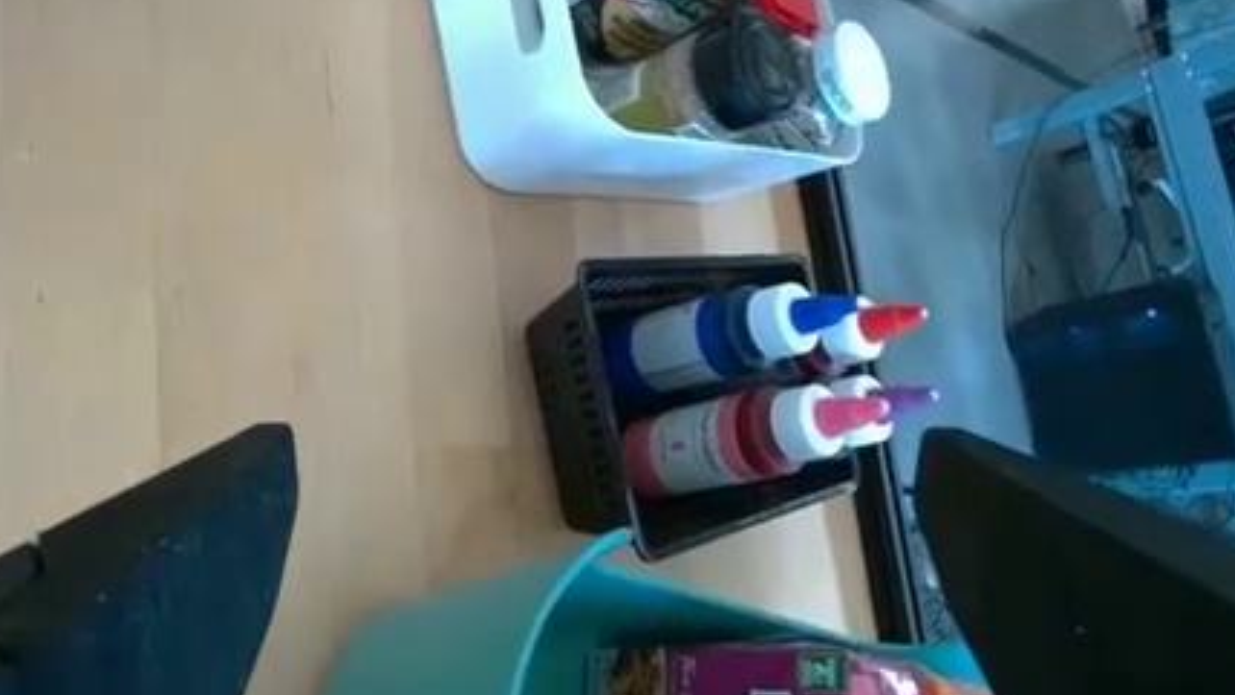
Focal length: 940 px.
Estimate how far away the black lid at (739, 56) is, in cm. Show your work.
Real size ≈ 4.2 cm
Endpoints: (717, 23), (778, 114)
Size in pixels = sqrt((778 - 717)^2 + (114 - 23)^2) = 110 px
Depth = focal length * real size / size in pixels = 940 * 4.2 / 110 = 35.9 cm
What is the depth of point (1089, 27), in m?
3.963
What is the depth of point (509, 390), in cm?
38.3
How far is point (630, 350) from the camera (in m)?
0.401
